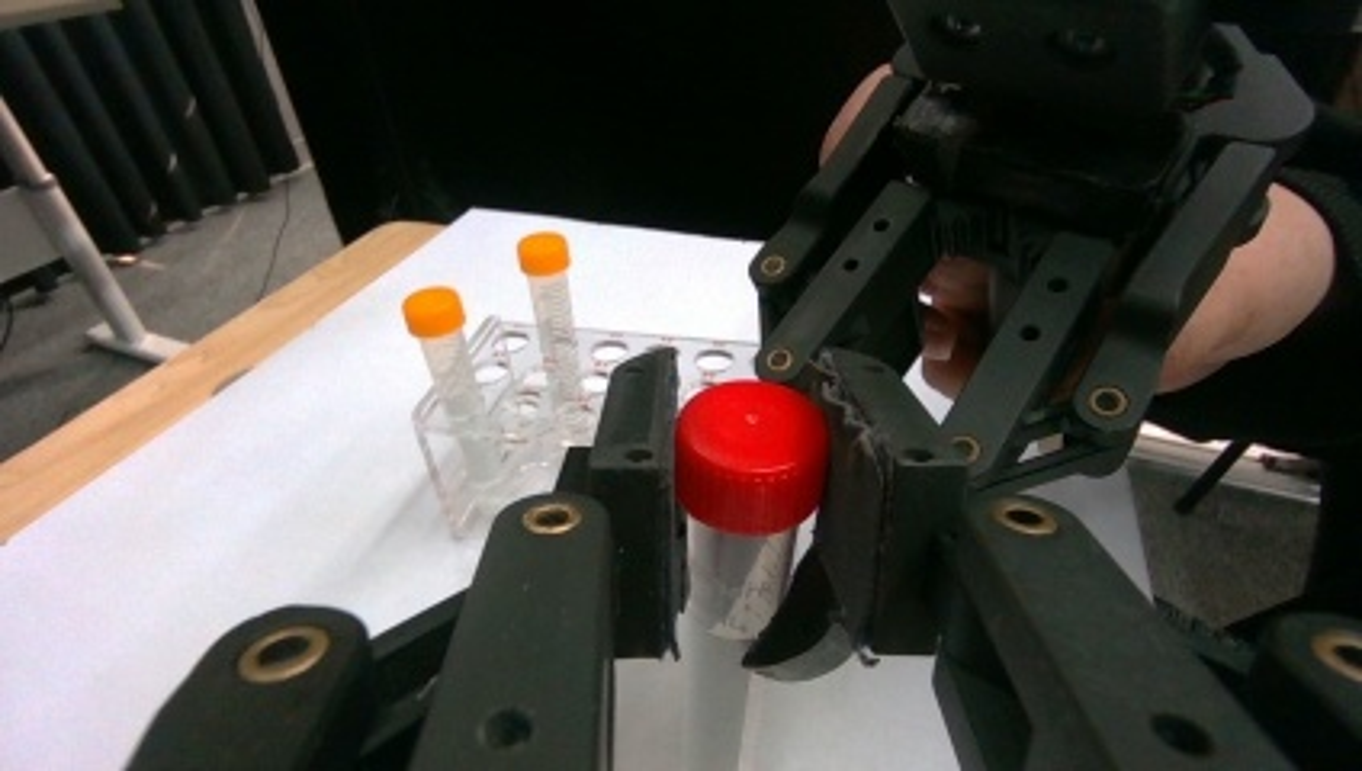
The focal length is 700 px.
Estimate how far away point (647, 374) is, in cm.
9.8
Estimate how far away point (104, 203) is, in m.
1.847
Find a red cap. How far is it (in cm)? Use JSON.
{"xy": [750, 425], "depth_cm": 9.5}
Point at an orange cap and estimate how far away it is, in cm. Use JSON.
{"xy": [432, 306], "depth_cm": 25.5}
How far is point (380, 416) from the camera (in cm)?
39.7
